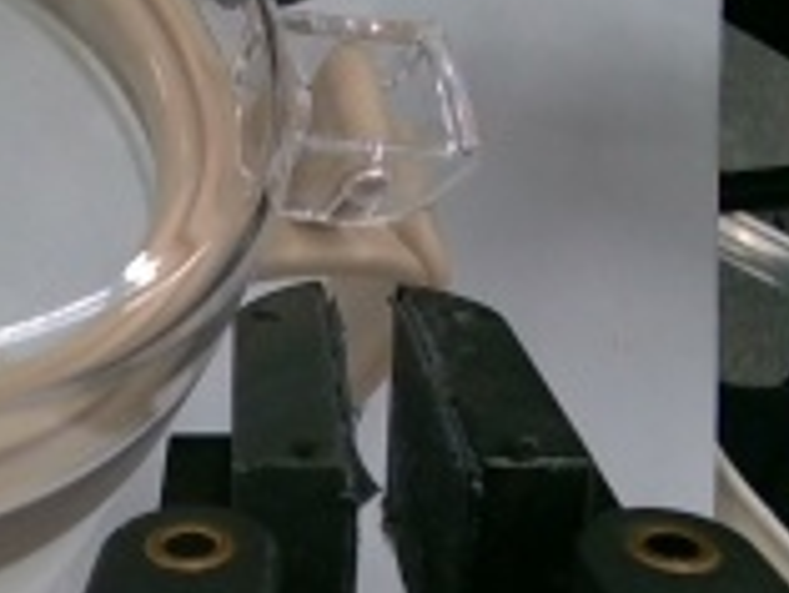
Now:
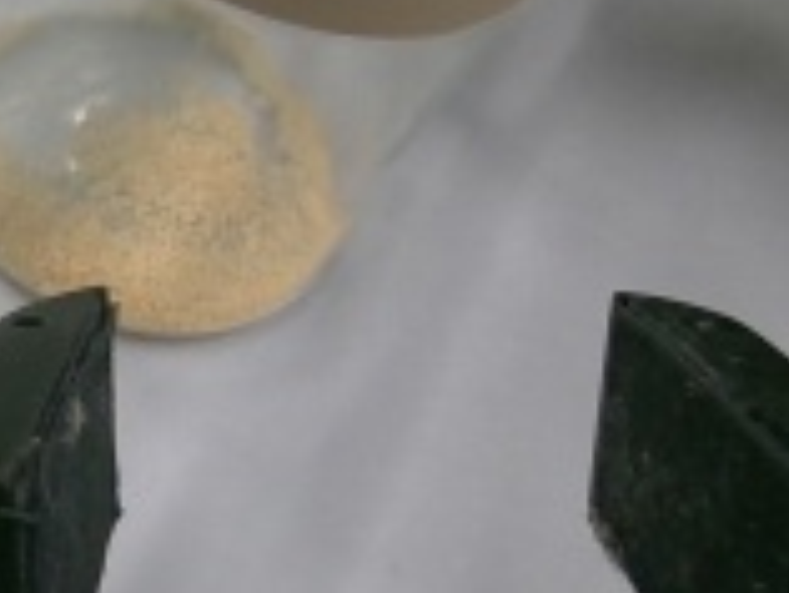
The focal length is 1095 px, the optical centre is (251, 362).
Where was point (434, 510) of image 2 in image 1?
out of view
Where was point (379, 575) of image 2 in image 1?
out of view
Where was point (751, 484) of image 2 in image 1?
on the gripper
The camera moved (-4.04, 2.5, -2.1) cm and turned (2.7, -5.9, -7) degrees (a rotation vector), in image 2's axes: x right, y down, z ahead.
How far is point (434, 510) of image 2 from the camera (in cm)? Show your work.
Match in image 1: out of view, so can't triangulate
Depth ≈ 19.5 cm
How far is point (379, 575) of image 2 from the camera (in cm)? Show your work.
Match in image 1: out of view, so can't triangulate
Depth ≈ 18.5 cm
